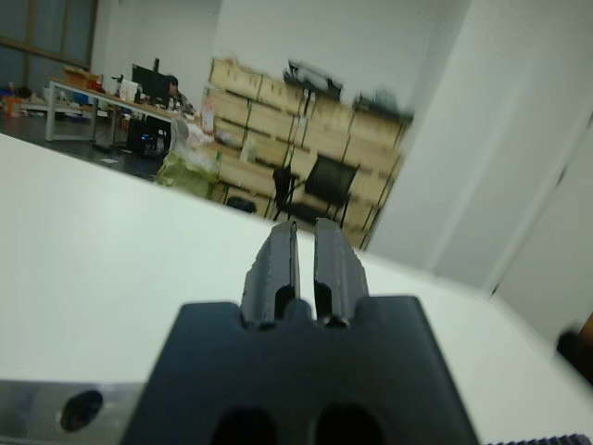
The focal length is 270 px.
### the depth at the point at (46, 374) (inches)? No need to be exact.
7 in.

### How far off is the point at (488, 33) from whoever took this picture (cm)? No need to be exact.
212 cm.

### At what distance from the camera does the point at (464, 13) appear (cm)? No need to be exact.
216 cm.

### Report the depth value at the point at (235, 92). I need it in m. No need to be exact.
2.81 m.

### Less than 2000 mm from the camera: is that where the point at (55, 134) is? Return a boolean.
False

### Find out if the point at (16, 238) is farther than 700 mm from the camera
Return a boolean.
False

